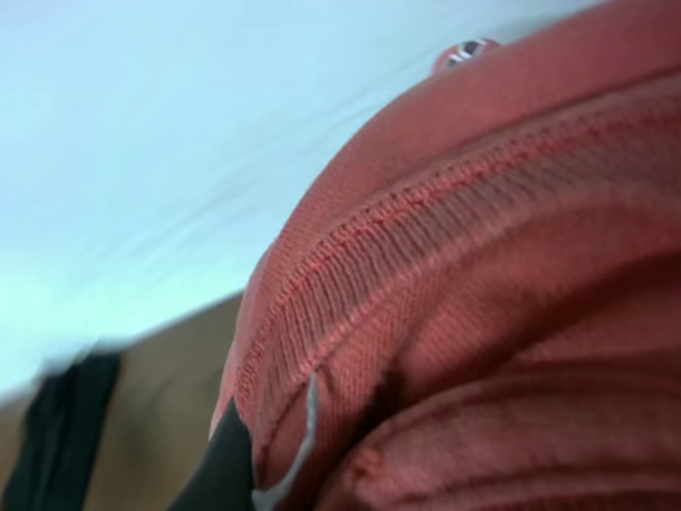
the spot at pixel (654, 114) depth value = 3.0 in
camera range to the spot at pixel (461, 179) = 3.0 in
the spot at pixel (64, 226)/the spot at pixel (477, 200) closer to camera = the spot at pixel (477, 200)
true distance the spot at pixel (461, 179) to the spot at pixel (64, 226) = 16.1 in
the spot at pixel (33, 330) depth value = 22.5 in
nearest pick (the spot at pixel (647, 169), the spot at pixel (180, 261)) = the spot at pixel (647, 169)
